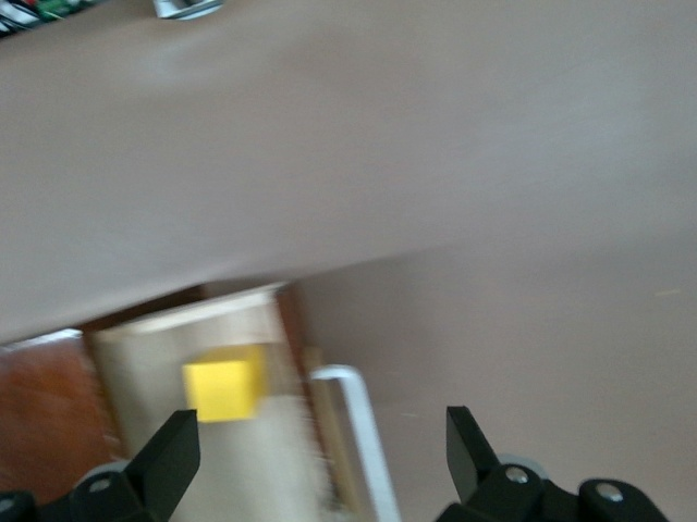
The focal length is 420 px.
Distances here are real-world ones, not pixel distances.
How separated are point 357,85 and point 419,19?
9.6 centimetres

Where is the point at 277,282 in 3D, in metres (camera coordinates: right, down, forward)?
(-0.088, 0.023, 0.502)

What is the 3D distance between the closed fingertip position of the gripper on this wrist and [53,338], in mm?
255

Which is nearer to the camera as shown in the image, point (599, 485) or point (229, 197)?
point (599, 485)

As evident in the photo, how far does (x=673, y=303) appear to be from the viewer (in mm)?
457

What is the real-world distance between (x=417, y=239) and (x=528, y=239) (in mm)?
122

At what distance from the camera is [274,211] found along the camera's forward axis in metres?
0.492

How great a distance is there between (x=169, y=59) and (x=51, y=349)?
34.9cm

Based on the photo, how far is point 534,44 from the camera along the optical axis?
44.4 centimetres

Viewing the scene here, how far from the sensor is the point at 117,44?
490mm

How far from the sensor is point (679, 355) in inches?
18.18

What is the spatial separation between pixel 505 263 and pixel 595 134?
0.544 ft

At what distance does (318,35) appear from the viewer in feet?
1.532

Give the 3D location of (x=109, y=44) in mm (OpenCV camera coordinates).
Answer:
(-284, -258, 491)

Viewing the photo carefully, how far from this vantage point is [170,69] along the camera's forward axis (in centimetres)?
48.7

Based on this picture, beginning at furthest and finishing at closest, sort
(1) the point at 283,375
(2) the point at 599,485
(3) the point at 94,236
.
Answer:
(3) the point at 94,236, (1) the point at 283,375, (2) the point at 599,485

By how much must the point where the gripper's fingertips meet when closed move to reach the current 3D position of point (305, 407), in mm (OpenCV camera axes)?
(-24, 51, 157)

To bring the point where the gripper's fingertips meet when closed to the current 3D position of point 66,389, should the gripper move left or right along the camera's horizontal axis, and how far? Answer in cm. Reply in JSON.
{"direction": "left", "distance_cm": 20.2}

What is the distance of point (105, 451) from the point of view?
315mm

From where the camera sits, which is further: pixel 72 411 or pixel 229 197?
pixel 229 197

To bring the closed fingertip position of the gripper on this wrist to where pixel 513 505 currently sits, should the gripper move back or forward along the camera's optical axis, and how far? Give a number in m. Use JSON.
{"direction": "back", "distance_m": 0.070}

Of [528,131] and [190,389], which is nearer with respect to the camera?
[190,389]

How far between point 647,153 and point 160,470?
52.1 cm

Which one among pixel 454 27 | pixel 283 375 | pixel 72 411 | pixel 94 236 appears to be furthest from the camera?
pixel 94 236

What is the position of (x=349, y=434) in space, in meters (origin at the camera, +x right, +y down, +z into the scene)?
(-0.003, 0.210, 0.513)

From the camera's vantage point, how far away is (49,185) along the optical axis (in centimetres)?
51.8

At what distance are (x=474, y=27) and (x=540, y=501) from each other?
47.6 cm
